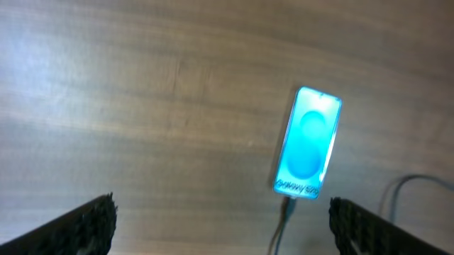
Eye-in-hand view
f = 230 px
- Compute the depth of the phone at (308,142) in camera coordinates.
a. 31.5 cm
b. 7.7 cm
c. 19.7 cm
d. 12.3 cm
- a.
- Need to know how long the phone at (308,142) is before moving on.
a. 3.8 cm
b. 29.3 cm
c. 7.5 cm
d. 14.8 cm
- d.
